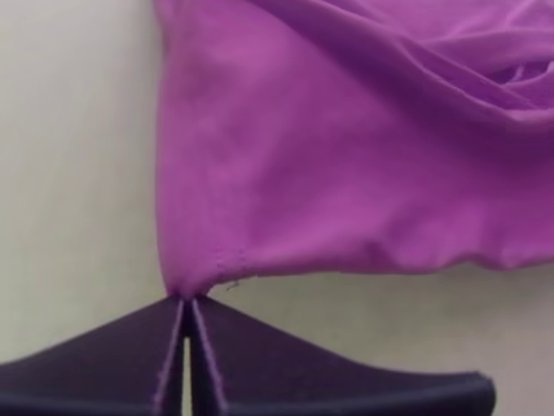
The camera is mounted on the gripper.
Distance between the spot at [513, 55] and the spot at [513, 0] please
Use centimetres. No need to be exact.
About 10 cm.
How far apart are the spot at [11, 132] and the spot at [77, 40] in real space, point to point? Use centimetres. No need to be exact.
About 7 cm.
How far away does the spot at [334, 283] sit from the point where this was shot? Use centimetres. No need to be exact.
About 21 cm.
